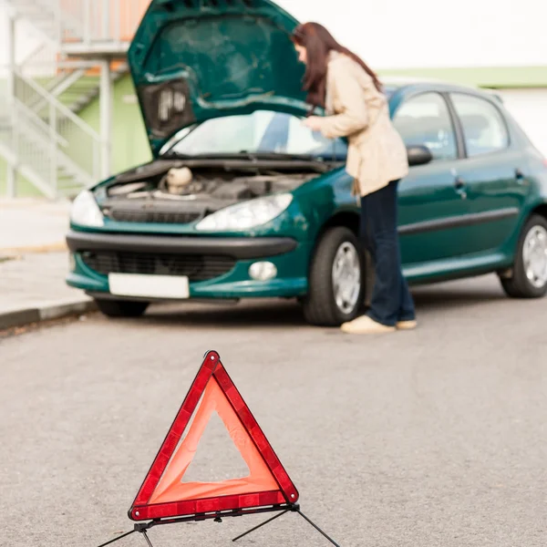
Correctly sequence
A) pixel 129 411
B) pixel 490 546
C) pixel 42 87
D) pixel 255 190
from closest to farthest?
pixel 490 546 → pixel 129 411 → pixel 255 190 → pixel 42 87

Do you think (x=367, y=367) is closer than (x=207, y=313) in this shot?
Yes

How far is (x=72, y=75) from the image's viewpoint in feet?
83.5

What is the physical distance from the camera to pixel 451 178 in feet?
32.2

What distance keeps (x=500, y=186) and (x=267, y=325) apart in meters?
2.21

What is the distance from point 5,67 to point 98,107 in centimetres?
209

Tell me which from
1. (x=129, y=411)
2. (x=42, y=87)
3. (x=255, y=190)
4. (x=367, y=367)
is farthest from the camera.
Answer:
(x=42, y=87)

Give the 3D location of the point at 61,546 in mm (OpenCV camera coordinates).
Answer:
(-631, 813, 4219)

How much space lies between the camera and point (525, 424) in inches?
238

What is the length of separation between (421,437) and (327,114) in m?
3.62

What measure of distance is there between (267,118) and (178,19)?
2.94 ft

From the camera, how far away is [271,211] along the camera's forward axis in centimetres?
862

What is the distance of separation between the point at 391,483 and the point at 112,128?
21.4 metres

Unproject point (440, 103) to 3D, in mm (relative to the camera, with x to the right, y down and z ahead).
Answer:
(1196, -1215, 10133)

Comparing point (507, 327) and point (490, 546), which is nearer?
point (490, 546)

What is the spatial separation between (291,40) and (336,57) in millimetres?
446

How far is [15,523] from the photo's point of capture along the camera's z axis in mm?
4465

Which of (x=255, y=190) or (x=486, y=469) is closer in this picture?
(x=486, y=469)

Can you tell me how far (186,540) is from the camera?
4.33 m

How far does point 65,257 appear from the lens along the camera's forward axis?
43.5 ft

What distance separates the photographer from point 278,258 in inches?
340

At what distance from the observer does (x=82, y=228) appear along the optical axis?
9.20m

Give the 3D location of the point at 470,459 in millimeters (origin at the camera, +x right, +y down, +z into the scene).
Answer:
(747, 702, 5363)
